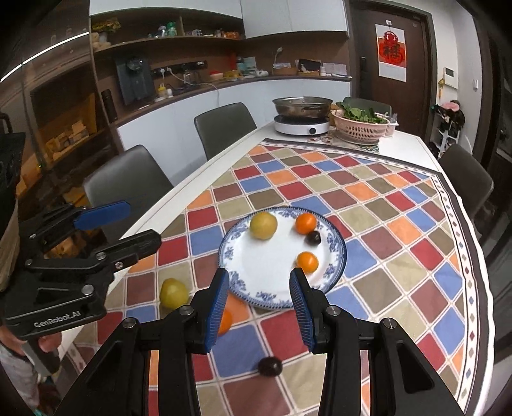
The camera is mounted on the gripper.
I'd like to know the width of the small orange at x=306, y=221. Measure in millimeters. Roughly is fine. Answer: 40
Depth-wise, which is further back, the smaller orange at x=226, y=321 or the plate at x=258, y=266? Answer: plate
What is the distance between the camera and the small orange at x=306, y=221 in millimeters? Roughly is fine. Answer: 336
